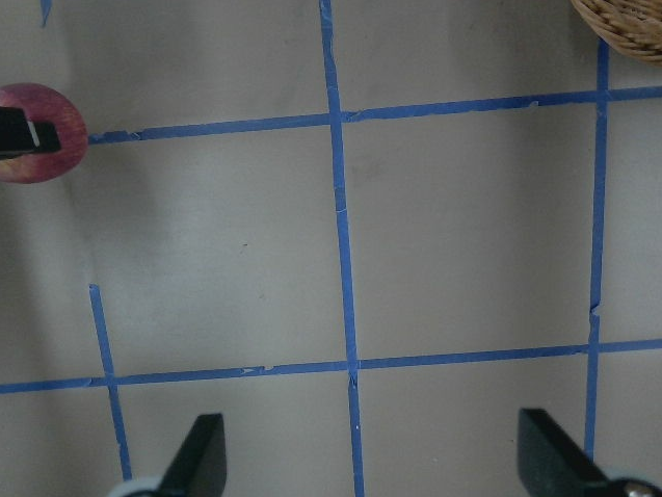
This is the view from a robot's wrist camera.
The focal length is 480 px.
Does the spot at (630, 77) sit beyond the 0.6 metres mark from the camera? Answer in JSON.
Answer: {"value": false}
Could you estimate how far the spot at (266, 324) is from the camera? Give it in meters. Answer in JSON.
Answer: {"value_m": 0.473}
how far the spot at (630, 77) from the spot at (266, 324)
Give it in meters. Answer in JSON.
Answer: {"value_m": 0.398}
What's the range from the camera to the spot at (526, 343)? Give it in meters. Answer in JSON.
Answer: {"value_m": 0.472}
